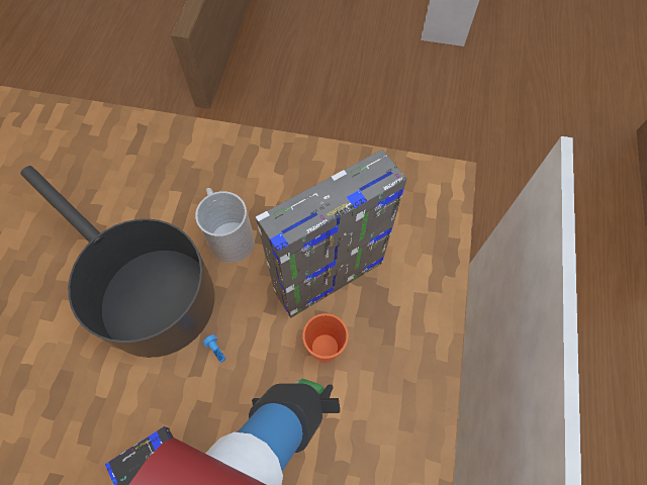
[request] Tell me how far into the scene the cup at <325, 336> sits, measured from the camera.
[reply] Approx. 820 mm
[request] From the camera's point of view, which is nearer: the pot at <135, 281> or the spot at <288, 291>?
[reply] The spot at <288, 291>
[request] How far off is the bolt at <214, 347> from whoever took this picture?
[reply] Approx. 798 mm
[request] Which is farther away in this picture, the spot at <191, 458> or the mug at <225, 219>?
[reply] The mug at <225, 219>
